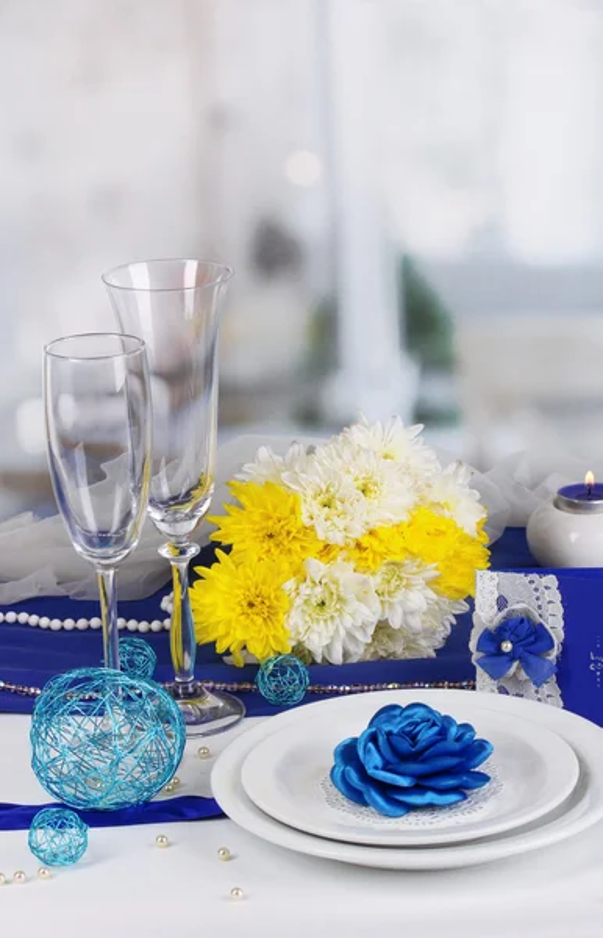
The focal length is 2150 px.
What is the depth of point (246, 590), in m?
1.297
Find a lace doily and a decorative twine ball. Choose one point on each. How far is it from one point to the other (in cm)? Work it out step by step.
Lace doily: at (417, 815), depth ≈ 108.9 cm
Decorative twine ball: at (105, 738), depth ≈ 113.3 cm
Difference in the image plane ≈ 16.6 cm
Depth difference = 113.3 − 108.9 = 4.4 cm
Straight-line distance = √(difference in the image plane² + depth difference²) = √(16.6² + 4.4²) = 17.2 cm
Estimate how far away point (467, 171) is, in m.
1.583
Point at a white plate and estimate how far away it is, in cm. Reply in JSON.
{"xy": [478, 816], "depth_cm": 108.8}
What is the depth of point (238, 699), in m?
1.295
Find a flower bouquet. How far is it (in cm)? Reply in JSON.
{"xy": [344, 552], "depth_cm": 131.1}
